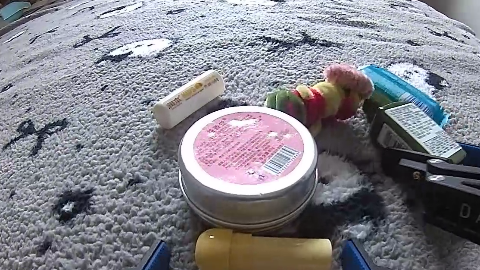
Could you check which is nearer to the camera, the pink label or the grey fleece bed cover? Answer: pink label
How wide does the hand have to open to take the pink label in meters? Number only. Answer: 0.050
Tell me the distance between the camera and the teal packet at <391, 89>. [meters] Number only. Answer: 0.183
